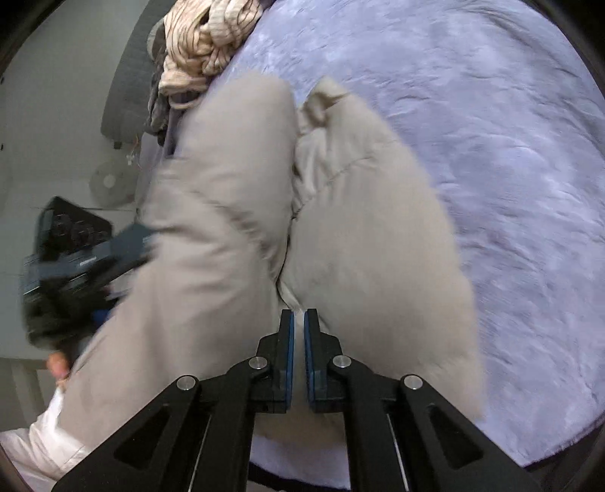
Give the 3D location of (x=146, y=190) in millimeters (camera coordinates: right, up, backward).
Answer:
(-699, 310, -883)

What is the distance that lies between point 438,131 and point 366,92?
2.72 inches

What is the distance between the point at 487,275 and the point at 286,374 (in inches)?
4.05

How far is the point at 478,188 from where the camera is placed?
9.0cm

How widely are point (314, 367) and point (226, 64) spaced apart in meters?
0.639

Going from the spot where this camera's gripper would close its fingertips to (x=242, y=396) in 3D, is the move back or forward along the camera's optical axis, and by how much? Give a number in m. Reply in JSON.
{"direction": "back", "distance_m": 0.068}

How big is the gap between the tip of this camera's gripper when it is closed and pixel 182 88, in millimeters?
648

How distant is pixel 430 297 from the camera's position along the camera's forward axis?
0.093m

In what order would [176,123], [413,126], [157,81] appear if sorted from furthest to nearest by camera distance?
[176,123] → [157,81] → [413,126]

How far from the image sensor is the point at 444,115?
0.098m

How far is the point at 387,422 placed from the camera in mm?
48

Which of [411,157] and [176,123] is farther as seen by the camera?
[176,123]

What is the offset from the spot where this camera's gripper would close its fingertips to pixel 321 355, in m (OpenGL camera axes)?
(0.008, -0.001, 0.046)

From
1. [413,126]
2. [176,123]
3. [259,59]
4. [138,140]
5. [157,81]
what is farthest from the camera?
[138,140]

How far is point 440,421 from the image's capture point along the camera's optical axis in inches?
1.89

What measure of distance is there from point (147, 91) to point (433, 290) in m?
1.902

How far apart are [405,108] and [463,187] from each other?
0.218ft

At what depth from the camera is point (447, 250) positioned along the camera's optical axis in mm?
96

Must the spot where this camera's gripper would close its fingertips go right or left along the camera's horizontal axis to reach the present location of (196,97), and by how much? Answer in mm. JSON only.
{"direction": "left", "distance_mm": 302}

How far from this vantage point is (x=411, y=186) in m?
0.110

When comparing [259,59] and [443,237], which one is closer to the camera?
[443,237]

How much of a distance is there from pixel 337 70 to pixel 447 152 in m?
0.131

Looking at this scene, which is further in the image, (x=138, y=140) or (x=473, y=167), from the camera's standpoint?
(x=138, y=140)

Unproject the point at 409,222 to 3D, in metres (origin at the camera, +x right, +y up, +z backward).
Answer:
(0.056, 0.017, -0.105)

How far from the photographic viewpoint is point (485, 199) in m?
0.087

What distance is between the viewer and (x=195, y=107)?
20.34 inches

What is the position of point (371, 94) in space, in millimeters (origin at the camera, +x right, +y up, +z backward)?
(55, 120, -135)
